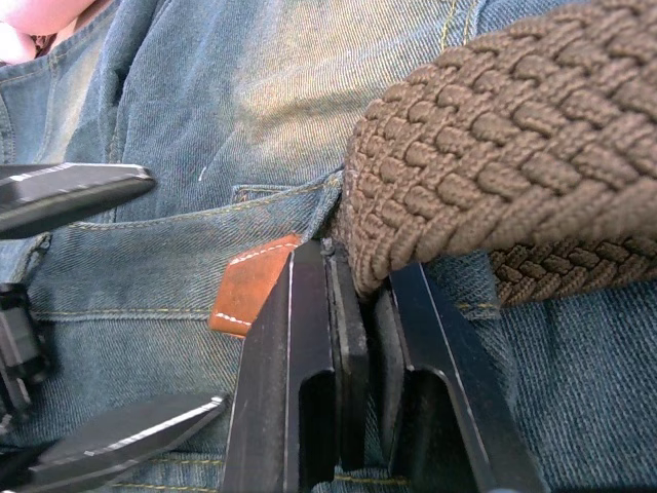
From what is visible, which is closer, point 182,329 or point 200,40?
point 182,329

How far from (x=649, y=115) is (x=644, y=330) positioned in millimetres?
47

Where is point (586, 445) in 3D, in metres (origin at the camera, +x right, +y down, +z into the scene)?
(0.051, 0.039, 0.077)

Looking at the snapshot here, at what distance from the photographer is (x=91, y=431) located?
0.370ft

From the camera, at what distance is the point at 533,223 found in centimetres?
5.6

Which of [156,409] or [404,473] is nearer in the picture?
[404,473]

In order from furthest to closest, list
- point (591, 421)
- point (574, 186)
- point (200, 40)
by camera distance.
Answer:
1. point (200, 40)
2. point (591, 421)
3. point (574, 186)

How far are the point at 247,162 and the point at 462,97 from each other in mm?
96

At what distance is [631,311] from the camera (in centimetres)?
8.0

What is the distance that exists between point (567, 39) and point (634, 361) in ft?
0.20

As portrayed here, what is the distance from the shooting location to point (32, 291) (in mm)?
177

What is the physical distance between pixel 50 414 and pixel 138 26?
212 mm

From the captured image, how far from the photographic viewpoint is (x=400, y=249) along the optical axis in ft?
0.21

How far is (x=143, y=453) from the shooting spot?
0.11 m

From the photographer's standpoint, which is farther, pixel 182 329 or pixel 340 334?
pixel 182 329

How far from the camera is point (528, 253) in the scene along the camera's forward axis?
0.279 feet

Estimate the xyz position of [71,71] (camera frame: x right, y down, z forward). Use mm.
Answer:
(-226, -151, 351)

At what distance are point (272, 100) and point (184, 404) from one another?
0.11 meters

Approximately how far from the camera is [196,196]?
0.16 m

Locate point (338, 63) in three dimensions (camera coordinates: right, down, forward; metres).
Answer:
(0.004, -0.062, 0.139)

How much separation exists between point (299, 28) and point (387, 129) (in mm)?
114

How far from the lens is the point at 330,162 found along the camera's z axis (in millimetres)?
126

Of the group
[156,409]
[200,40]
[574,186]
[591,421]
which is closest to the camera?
[574,186]
